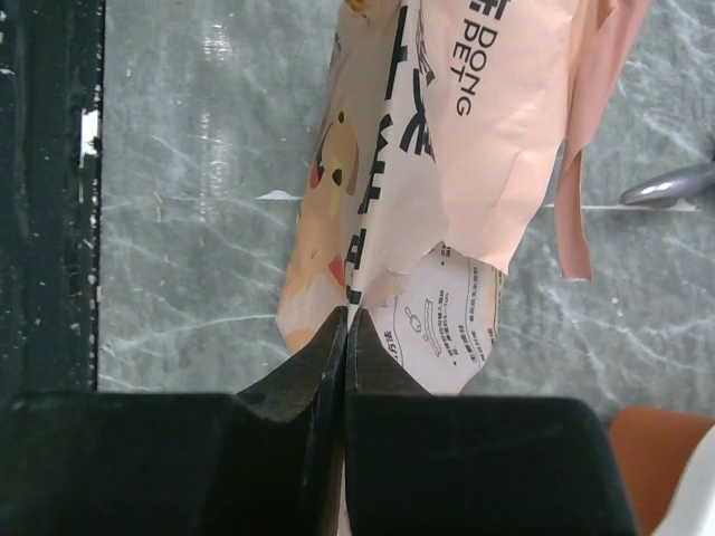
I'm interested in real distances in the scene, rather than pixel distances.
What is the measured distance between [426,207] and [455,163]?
44 millimetres

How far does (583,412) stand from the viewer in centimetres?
3.4

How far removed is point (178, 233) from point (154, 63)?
115 mm

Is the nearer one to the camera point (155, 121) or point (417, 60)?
point (417, 60)

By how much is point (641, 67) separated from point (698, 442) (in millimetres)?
266

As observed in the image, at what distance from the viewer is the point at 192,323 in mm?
290

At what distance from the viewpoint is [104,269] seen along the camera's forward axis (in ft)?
0.933

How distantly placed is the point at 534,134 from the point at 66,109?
287 millimetres

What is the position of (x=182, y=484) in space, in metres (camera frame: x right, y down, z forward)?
(-0.013, 0.015, 0.030)

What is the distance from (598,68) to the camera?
16.0 centimetres

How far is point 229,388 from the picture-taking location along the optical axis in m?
0.292

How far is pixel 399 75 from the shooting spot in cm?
11.9

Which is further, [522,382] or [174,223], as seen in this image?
[522,382]

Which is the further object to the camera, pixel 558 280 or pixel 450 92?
pixel 558 280

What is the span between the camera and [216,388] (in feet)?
0.956

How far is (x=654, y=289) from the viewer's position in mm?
327

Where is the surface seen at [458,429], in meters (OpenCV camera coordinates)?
(0.007, 0.012, 0.032)

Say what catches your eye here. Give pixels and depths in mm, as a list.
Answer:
- bag (458, 146): 168 mm
